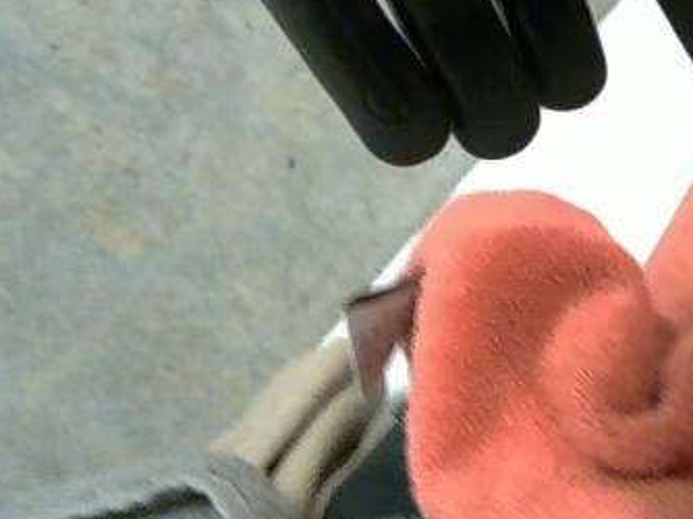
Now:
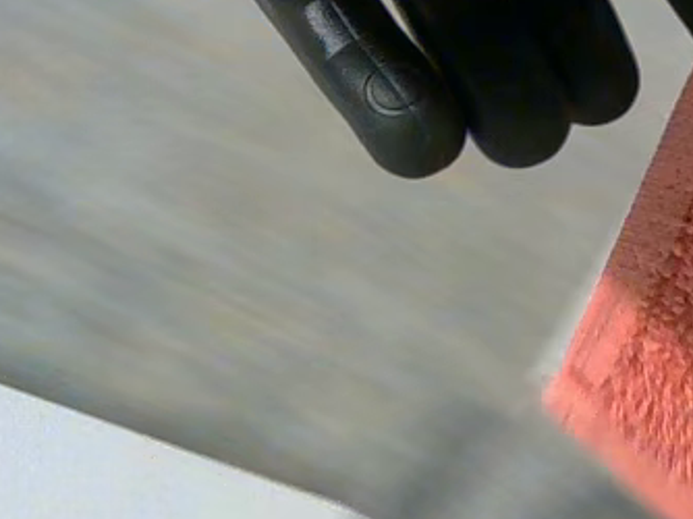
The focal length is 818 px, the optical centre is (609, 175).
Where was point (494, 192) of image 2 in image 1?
[173, 272]
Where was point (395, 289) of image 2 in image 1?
[26, 367]
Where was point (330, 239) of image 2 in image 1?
out of view
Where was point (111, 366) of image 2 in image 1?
out of view
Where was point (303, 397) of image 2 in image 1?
out of view
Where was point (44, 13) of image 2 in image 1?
out of view
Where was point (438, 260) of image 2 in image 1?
[89, 340]
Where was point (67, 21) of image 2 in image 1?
out of view
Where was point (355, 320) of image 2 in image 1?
out of view
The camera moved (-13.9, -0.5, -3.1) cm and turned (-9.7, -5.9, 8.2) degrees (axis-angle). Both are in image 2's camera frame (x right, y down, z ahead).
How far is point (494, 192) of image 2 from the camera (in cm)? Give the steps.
In image 1: (173, 272)
Lens distortion: small
With the camera's turn undone = (173, 272) rotated by (9.7, 5.9, -8.2) degrees = (287, 184)
Disparity in x = 287 - 494 = -207 px
Pixels from centre = 287 - 609 = -322 px
Depth = (focal length * move right - pixels from centre * move ahead) / disparity = (818 * (-13.9) - (-322) * (-3.1)) / (-207) = (-11370.2 - 998.2) / (-207) = -12368.4 / (-207) = 59.8 cm
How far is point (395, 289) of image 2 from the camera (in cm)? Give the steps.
In image 1: (26, 367)
Lens distortion: too large to triangulate
Estimated depth: about 58.0 cm
